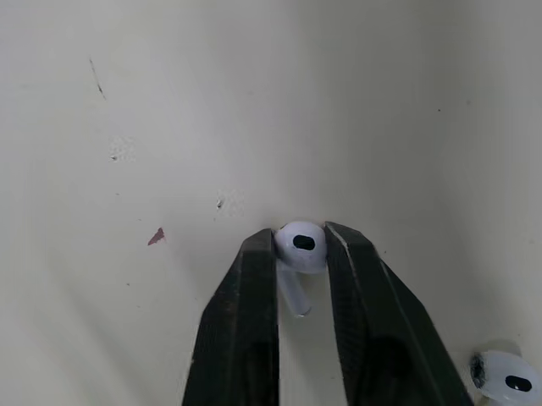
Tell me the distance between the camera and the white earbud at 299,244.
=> 9.7 cm
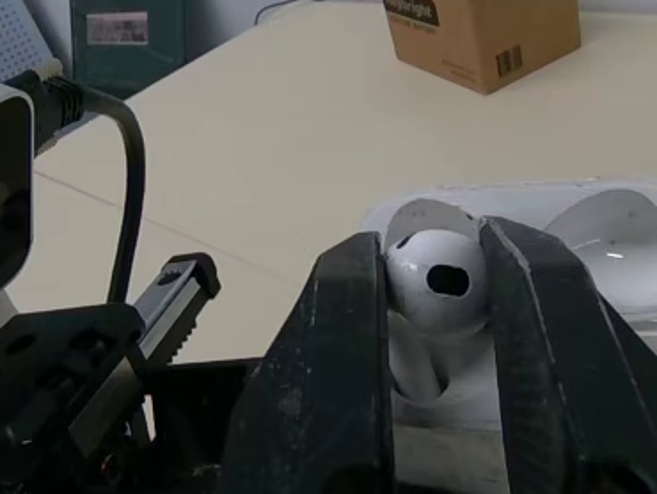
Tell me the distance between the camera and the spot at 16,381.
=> 12.5 cm
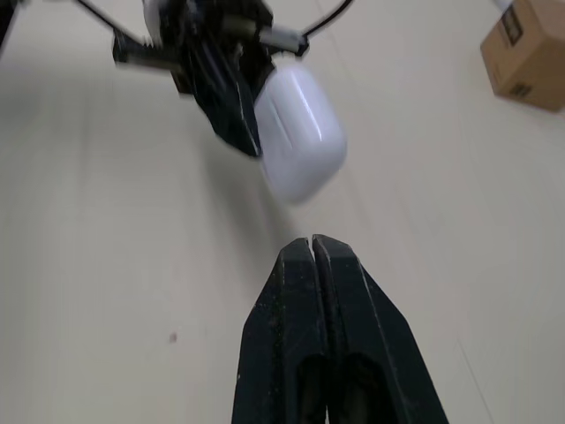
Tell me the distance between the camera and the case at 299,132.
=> 14.1 cm
